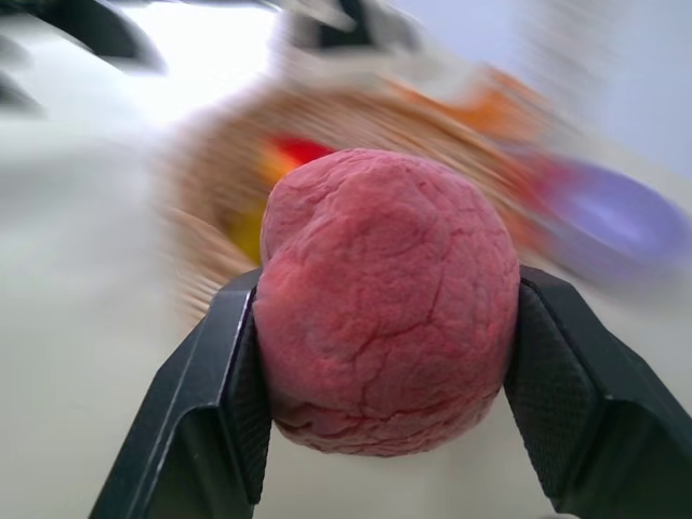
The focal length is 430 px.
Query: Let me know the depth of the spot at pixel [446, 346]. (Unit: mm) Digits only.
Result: 67
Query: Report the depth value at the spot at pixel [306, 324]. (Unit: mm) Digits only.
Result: 67
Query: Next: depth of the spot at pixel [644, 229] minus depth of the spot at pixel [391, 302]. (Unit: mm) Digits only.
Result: 289
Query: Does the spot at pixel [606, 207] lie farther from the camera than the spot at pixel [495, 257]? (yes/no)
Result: yes
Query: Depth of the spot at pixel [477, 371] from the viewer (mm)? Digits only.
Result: 71
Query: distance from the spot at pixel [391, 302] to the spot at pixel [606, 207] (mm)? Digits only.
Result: 388
